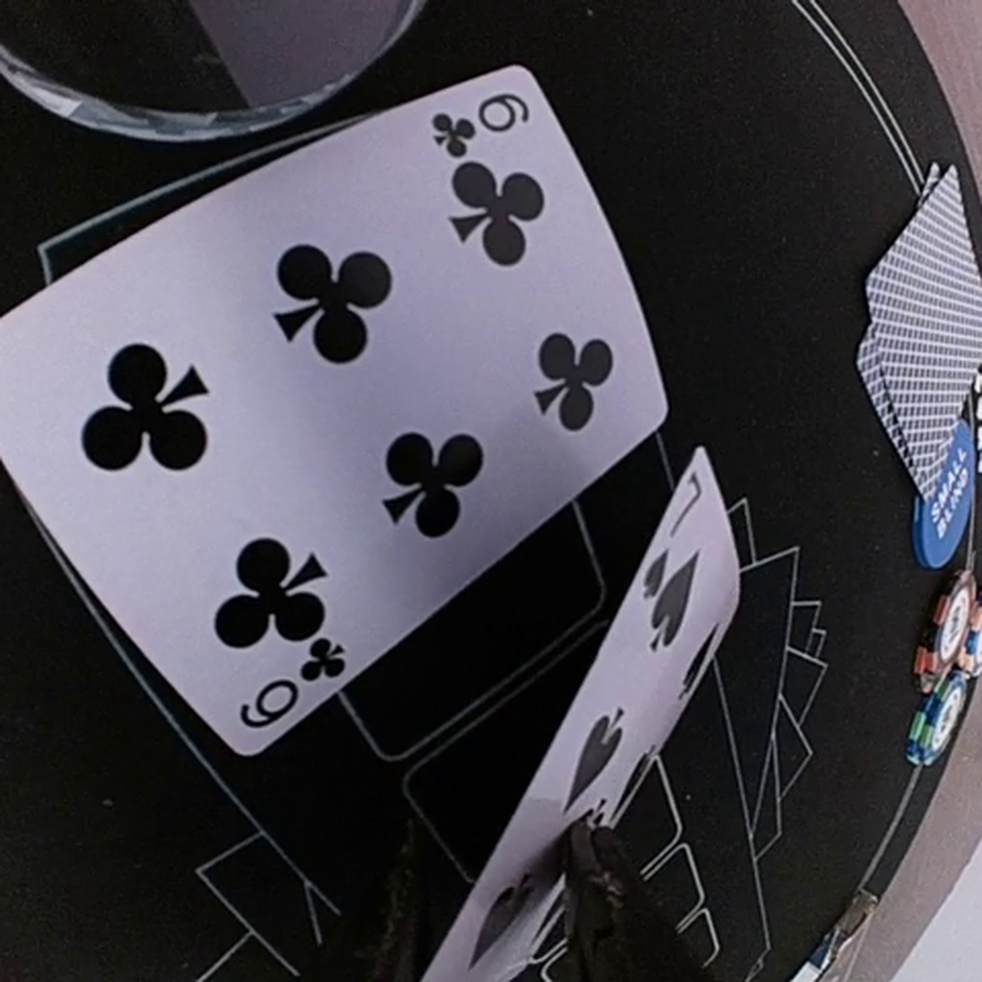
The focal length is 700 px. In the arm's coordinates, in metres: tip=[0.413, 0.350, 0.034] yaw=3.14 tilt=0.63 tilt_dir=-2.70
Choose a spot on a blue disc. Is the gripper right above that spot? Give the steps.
Blue disc: at (940, 516)
Where the gripper would land: (455, 813)
Gap right in the picture ≈ 0.171 m
Gap up in the picture ≈ 0.026 m
Picture right, in the arm's axes = (cos(yaw), sin(yaw)) = (cos(3.14), sin(3.14)) = (-1.000, 0.002)
Picture up, in the arm's axes = (-sin(yaw), cos(yaw)) = (-0.002, -1.000)
Move = gap right × picture right + gap up × picture up = 0.171 × (-1.000, 0.002) + 0.026 × (-0.002, -1.000) = (-0.171, -0.026) m
Target = tip + move = (0.413, 0.350) + (-0.171, -0.026) = (0.242, 0.324) m
Length of the move = √((-0.171)² + (-0.026)²) = 0.173 m
Lined up (within 0.02 m)? 0.173 ≥ 0.02, so no
